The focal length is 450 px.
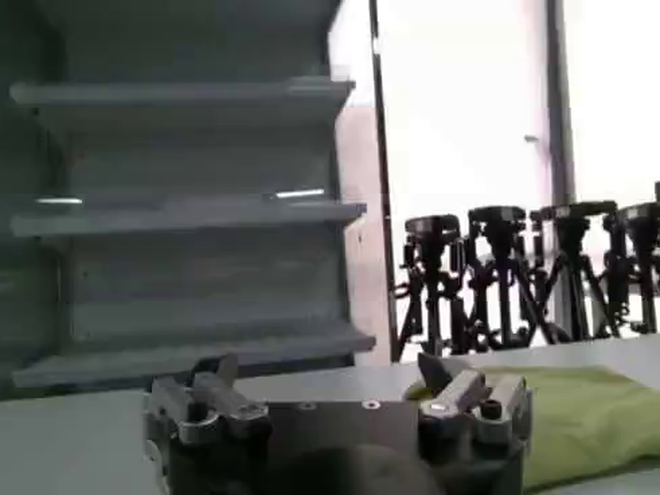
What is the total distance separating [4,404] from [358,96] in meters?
1.084

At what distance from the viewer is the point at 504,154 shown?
196.3 cm

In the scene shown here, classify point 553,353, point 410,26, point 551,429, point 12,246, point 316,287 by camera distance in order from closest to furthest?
point 551,429 → point 553,353 → point 12,246 → point 316,287 → point 410,26

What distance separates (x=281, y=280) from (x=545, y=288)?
0.943 meters

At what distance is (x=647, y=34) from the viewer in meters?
2.132

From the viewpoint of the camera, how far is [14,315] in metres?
1.050

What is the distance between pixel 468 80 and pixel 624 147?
2.637 feet

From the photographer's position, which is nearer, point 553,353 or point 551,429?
point 551,429

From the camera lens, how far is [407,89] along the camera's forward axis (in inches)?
72.95

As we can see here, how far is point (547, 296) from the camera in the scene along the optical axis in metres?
1.626

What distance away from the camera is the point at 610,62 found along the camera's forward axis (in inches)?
81.90

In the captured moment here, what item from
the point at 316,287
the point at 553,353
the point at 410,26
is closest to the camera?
the point at 553,353

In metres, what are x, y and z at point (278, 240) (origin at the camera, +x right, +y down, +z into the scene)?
(-0.176, -0.025, 1.500)

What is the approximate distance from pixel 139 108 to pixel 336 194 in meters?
0.707

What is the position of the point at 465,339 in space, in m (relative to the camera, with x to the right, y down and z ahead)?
(0.387, 0.265, 1.295)

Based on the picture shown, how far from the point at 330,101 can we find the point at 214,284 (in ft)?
2.236

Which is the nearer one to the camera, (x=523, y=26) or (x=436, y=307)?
(x=436, y=307)

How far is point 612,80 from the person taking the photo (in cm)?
207.9

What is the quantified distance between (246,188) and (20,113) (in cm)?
68.3

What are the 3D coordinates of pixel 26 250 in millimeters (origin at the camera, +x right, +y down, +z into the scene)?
(-816, 9, 1136)

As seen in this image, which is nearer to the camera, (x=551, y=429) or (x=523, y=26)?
(x=551, y=429)

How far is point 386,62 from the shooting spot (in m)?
1.833

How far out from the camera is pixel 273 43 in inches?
60.28
